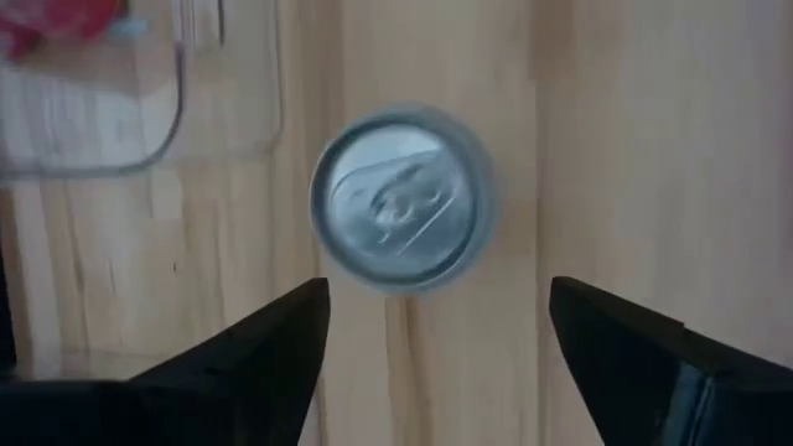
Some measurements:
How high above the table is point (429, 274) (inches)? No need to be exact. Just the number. 5
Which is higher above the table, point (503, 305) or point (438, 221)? point (438, 221)
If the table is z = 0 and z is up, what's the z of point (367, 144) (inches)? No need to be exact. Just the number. 5
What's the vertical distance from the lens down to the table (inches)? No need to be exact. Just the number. 10
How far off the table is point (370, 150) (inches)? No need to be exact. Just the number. 5
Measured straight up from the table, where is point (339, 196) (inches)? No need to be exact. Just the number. 5
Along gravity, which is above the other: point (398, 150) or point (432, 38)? point (398, 150)
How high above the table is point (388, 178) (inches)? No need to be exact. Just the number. 5
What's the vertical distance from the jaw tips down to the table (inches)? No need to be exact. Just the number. 5
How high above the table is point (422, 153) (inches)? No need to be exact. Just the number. 5
